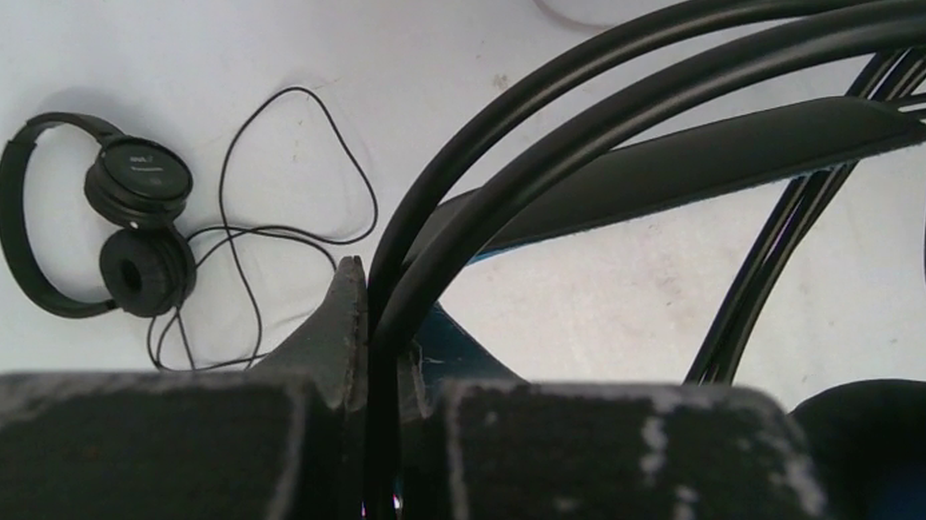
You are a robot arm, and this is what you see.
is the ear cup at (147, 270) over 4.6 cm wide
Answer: Yes.
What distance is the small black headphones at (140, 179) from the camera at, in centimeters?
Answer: Roughly 39.5 cm.
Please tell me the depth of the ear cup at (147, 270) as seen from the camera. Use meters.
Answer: Depth: 0.402 m.
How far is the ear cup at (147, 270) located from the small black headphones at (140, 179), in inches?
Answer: Around 2.5 in, point to point.
